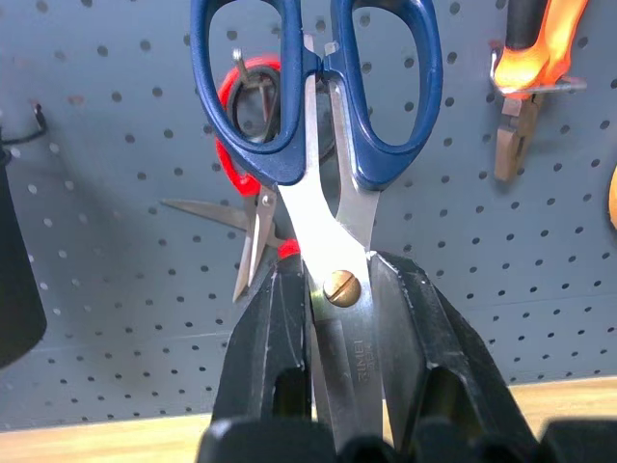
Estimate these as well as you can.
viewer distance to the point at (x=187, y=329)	31cm
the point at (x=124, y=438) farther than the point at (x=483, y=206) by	8cm
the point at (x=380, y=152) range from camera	10cm
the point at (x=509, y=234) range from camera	27cm
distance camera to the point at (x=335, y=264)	10cm
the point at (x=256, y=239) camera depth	26cm
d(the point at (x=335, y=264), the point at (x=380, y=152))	3cm
